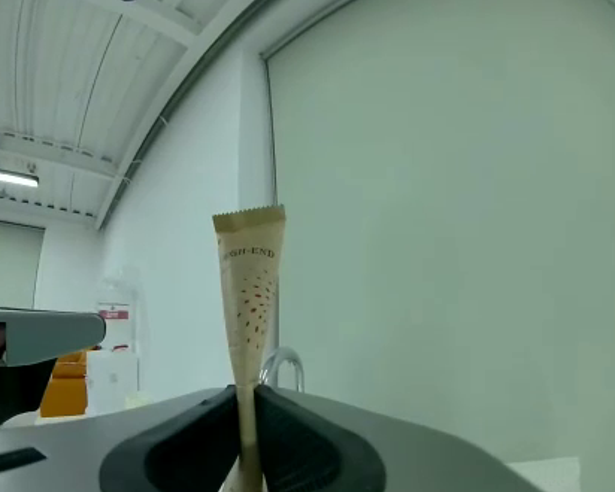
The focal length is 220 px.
From where the picture was taken, the spot at (x=112, y=357) is about 0.89 m away.
Seen from the camera, of the spot at (x=229, y=191) and the spot at (x=142, y=103) the further one is the spot at (x=142, y=103).
In this image, the depth of the spot at (x=123, y=106) is roughly 1.52 m.
The camera is separated from the spot at (x=88, y=246) by 2.90 m.
Along the camera's viewing axis, the spot at (x=206, y=87) is 1.25 m out.
As far as I can tell, the spot at (x=308, y=328) is 0.65 m from the camera.
distance from the spot at (x=308, y=328) to the spot at (x=229, y=191) is roughly 0.54 m
